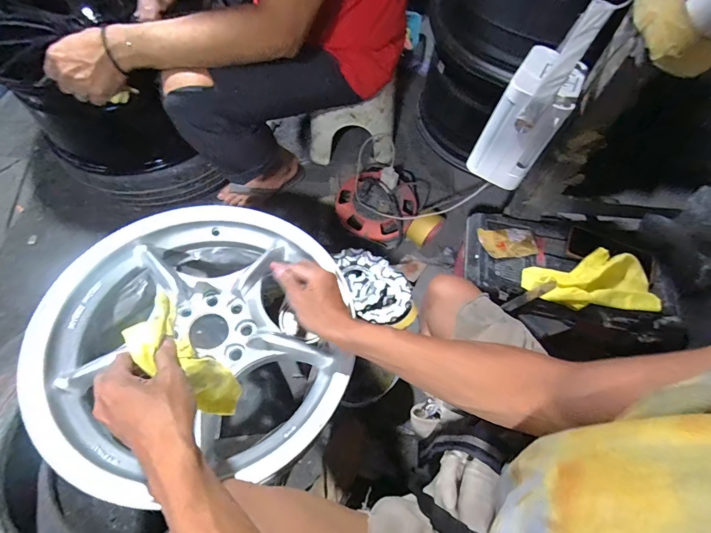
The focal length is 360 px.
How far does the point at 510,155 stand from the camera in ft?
1.914

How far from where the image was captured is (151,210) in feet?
3.162

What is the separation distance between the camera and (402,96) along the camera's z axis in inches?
42.80

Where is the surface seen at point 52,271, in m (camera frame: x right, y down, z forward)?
(-0.748, 0.012, 0.882)

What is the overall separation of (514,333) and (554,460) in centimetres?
31.6

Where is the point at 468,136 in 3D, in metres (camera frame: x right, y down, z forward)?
(0.302, -0.348, 0.955)

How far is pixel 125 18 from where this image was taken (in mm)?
833

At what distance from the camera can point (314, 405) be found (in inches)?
18.49

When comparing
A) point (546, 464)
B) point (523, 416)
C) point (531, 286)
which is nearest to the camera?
point (546, 464)

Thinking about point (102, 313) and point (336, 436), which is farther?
point (336, 436)

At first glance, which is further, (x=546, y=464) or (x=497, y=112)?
(x=497, y=112)

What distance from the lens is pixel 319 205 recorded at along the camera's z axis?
3.140 ft

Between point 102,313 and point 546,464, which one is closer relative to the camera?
point 546,464

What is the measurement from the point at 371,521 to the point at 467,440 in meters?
0.150

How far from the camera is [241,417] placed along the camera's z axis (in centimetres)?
58.4

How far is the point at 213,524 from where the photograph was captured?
0.266 meters

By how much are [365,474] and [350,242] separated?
507 millimetres

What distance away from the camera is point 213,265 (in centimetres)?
63.1

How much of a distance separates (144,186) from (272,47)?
20.76 inches

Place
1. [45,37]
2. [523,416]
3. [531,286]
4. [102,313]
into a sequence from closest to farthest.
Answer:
1. [523,416]
2. [102,313]
3. [531,286]
4. [45,37]

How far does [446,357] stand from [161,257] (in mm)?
463

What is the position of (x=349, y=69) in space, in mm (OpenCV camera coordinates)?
(-12, -394, 714)

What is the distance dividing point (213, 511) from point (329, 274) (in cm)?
28.6
